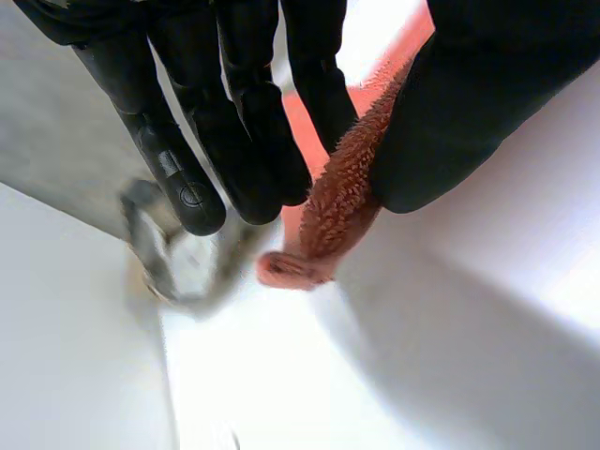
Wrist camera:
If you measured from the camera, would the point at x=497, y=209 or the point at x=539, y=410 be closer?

the point at x=539, y=410

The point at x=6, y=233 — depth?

528 mm

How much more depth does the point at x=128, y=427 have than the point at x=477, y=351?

157 mm

